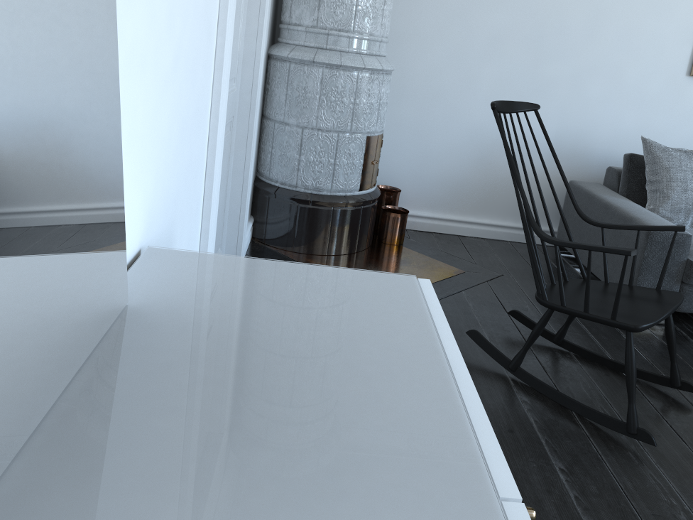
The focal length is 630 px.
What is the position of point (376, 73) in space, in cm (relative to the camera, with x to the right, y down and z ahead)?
(16, -98, 320)

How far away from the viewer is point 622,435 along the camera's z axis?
218 cm

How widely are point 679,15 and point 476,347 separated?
8.60 ft

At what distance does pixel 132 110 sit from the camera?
3.31 ft

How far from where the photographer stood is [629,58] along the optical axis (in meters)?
3.77

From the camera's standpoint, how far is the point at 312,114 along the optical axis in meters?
3.18

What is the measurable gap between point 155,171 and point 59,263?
22.0 inches

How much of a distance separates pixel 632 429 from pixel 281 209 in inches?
77.4

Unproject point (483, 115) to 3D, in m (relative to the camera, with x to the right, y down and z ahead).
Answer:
(0.87, -0.91, 3.87)

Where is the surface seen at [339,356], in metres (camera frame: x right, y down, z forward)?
(-0.11, 1.47, 9.89)

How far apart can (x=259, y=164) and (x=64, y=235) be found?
2819mm

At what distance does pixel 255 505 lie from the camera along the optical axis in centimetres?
906

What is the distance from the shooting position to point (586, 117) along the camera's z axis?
12.8 feet

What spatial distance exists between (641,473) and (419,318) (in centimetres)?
786

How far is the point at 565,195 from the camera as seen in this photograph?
3926 mm

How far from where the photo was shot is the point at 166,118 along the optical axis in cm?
125

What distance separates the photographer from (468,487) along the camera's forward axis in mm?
8886

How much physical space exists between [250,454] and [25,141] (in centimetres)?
929

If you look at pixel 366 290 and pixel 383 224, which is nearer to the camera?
pixel 383 224

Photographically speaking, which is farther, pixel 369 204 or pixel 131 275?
pixel 131 275

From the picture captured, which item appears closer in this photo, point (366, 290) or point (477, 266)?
point (477, 266)

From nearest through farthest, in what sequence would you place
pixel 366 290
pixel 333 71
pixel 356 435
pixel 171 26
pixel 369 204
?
pixel 171 26 → pixel 333 71 → pixel 369 204 → pixel 356 435 → pixel 366 290

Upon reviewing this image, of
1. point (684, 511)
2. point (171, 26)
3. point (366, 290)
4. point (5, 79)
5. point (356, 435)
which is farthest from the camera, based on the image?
point (366, 290)
